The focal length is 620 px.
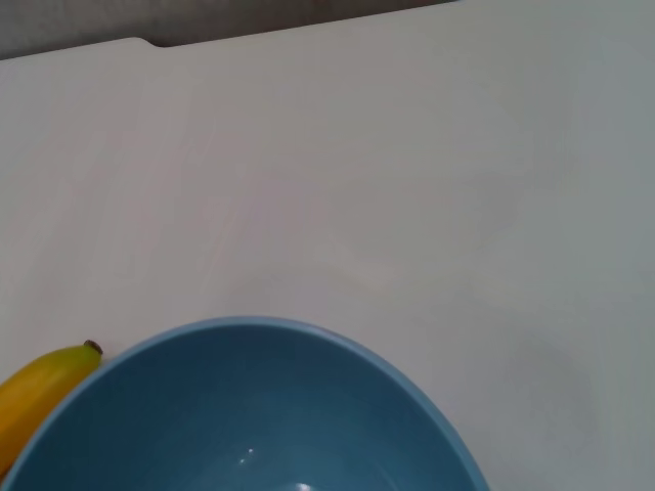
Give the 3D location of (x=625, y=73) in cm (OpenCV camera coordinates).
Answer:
(18.0, -10.7, 38.6)

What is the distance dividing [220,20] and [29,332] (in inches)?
12.14

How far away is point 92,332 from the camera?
0.40 metres

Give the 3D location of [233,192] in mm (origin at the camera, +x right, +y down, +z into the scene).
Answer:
(-69, -37, 425)

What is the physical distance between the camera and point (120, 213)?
1.473ft

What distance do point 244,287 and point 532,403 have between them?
17.7 cm

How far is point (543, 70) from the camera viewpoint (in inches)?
15.99

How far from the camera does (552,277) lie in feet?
1.08

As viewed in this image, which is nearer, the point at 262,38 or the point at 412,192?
the point at 412,192

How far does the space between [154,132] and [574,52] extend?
0.31m

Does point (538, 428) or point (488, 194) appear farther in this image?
point (488, 194)

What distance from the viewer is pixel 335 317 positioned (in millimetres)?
348

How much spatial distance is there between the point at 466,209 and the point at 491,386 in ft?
0.36

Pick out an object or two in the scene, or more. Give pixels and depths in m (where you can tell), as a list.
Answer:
- banana [36, 393]: 0.347 m
- bowl [247, 410]

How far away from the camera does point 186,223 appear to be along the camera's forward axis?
422 millimetres

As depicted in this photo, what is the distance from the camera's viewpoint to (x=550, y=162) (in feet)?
1.21

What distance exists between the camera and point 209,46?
530 mm

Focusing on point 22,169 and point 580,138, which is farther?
point 22,169
